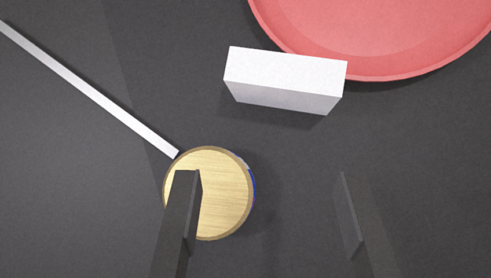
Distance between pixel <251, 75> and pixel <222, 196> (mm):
108 mm
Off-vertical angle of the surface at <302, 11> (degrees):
90°
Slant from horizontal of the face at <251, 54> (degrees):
0°
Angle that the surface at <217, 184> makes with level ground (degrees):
0°
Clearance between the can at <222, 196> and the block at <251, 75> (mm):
51 mm
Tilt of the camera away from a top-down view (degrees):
9°
